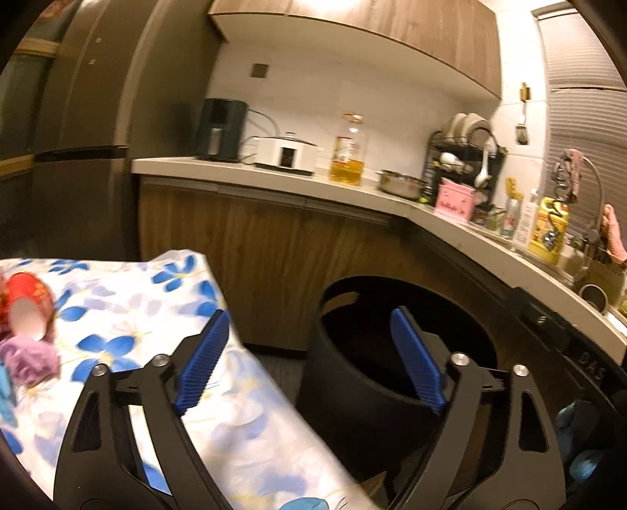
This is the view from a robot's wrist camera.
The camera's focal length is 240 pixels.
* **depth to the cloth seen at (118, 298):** 10.1 in
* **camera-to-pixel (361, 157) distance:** 41.3 in
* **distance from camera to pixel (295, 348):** 38.9 in
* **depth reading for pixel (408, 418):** 5.3 in
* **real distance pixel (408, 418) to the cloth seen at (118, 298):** 14.8 in
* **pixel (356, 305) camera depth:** 13.3 in
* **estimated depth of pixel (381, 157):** 48.8 in
